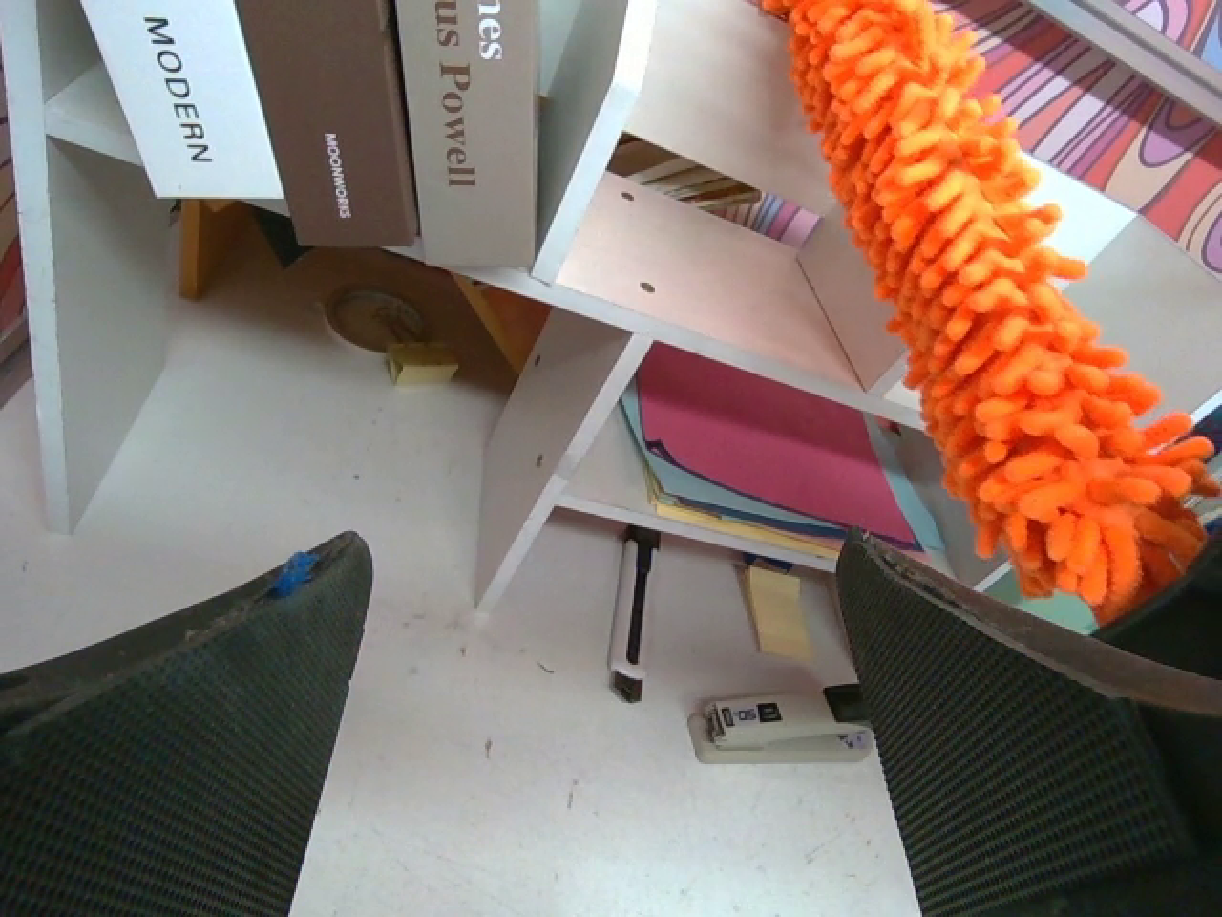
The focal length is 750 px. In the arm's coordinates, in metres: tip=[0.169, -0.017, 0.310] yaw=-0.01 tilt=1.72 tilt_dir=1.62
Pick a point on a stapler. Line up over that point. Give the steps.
Stapler: pixel (774, 726)
Going straight down, the gripper lands: below the image
Error right in the image: about 0.236 m
Error up in the image: about 0.148 m
Image right, in the arm's axes = (cos(yaw), sin(yaw)) = (cos(-0.01), sin(-0.01)) = (1.000, -0.010)
Image up, in the arm's axes = (-sin(yaw), cos(yaw)) = (0.010, 1.000)
Move = error right * image right + error up * image up = 0.236 * (1.000, -0.010) + 0.148 * (0.010, 1.000) = (0.237, 0.146) m
New position = tip + move = (0.169, -0.017) + (0.237, 0.146) = (0.406, 0.129) m
Length of the move = sqrt(0.237^2 + 0.146^2) = 0.278 m
Lined up before the move (within 0.02 m)? 0.278 >= 0.02, so no
